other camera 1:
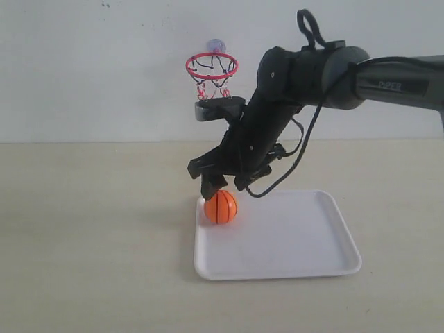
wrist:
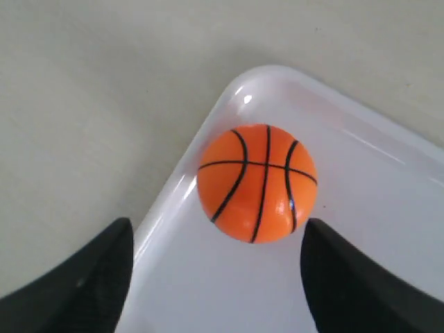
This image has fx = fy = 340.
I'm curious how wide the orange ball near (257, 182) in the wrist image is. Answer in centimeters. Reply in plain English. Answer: From the image, the width of the orange ball near (257, 182) in the wrist image is estimated at 5.6 centimetres.
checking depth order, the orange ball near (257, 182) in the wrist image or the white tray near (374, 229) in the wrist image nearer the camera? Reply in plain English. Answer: Between the white tray near (374, 229) in the wrist image and the orange ball near (257, 182) in the wrist image, the nearer to the camera turns out to be the orange ball.
